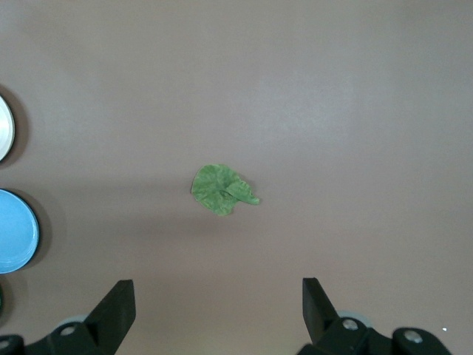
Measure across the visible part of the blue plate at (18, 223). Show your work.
Actual size ≈ 16.5 cm
Edge pixels: (19, 198), (19, 268)
Size in pixels = 268 − 198 = 70 px
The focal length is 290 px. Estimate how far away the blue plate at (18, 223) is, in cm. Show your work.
Distance from the camera = focal length × actual size ÷ size in pixels = 290 × 16.5 ÷ 70 = 68.4 cm
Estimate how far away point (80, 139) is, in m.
0.63
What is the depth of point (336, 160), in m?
0.61
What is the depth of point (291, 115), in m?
0.60
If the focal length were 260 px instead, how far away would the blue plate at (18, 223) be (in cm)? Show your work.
Distance from the camera = focal length × actual size ÷ size in pixels = 260 × 16.5 ÷ 70 = 61.3 cm
